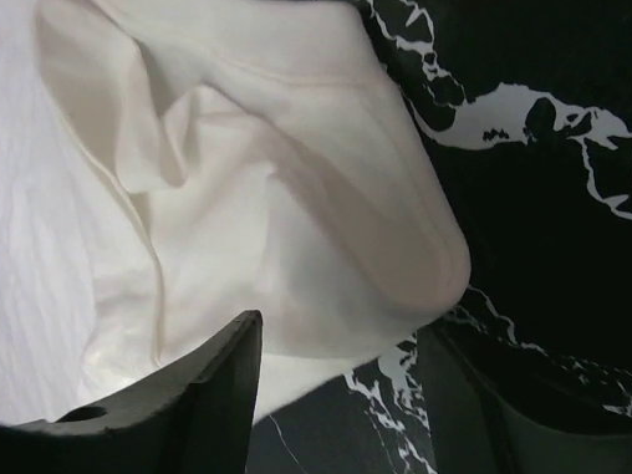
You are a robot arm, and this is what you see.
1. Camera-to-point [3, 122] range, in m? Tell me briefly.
About 0.337 m from the camera.
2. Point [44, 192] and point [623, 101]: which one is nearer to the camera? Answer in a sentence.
Point [623, 101] is closer to the camera.
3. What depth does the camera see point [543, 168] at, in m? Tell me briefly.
Approximately 0.116 m.
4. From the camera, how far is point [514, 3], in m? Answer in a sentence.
The camera is 0.113 m from point [514, 3].
